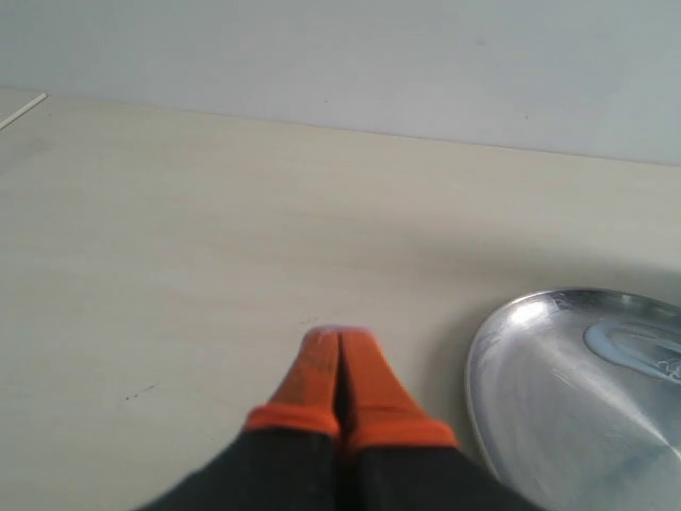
The point at (x=588, y=258) and the point at (x=435, y=463) differ in depth, and the closer of them is the point at (x=435, y=463).
From the camera's viewpoint, the closer of the point at (x=413, y=167) and the point at (x=169, y=425) is the point at (x=169, y=425).
Behind the point at (x=514, y=467), at a greater camera distance, sits the point at (x=437, y=186), by 27.6 cm.
From the lens, the point at (x=584, y=112) is about 64.2 cm away.
The point at (x=588, y=258) and the point at (x=169, y=425) sit about 38.5 cm from each other.
